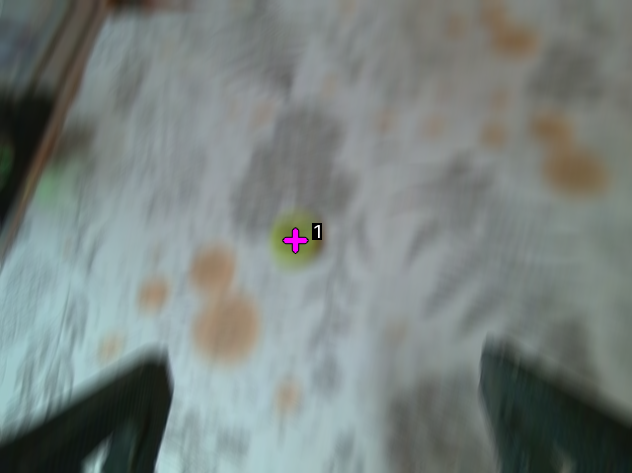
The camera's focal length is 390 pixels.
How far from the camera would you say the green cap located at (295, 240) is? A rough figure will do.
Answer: Roughly 0.23m
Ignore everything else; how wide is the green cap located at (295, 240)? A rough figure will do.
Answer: Roughly 0.03m
